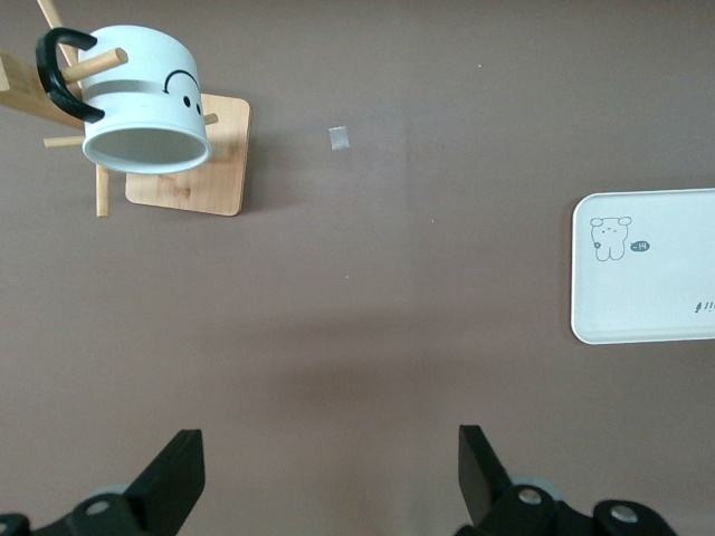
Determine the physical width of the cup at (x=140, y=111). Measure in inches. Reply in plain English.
The cup at (x=140, y=111) is roughly 3.8 inches across.
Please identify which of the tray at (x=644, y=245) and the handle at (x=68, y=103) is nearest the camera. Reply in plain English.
Between the tray at (x=644, y=245) and the handle at (x=68, y=103), the one that comes first in depth is the handle.
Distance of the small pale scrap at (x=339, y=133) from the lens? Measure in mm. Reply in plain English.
The small pale scrap at (x=339, y=133) lies at roughly 599 millimetres from the camera.
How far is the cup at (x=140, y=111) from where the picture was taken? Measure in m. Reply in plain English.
In this image, the depth of the cup at (x=140, y=111) is roughly 0.307 metres.
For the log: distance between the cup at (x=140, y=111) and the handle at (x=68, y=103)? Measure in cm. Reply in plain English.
Measured in 3D, the distance from the cup at (x=140, y=111) to the handle at (x=68, y=103) is 4.4 centimetres.
